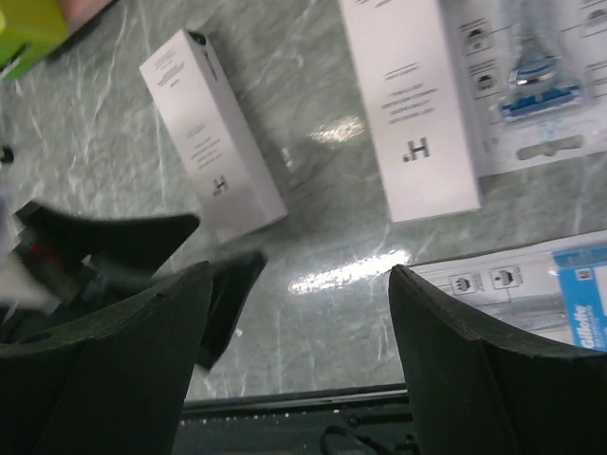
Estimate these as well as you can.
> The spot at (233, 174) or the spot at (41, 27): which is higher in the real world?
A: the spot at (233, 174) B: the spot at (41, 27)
B
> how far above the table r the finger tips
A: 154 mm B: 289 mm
A
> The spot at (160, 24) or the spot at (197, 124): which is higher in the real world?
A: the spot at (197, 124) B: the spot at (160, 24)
A
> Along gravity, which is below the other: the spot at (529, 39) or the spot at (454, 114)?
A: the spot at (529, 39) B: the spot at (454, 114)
A
